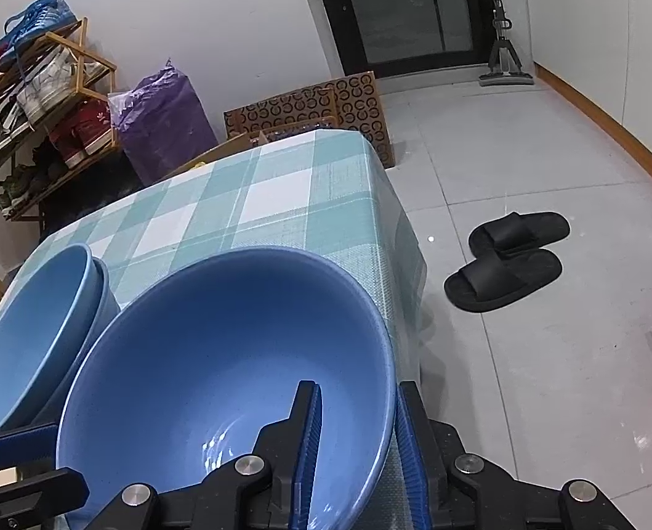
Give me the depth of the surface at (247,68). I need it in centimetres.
106.3 cm
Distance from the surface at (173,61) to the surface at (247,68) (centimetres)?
24.7 cm
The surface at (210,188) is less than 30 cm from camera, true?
no
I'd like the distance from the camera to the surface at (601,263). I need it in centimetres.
71.2 cm
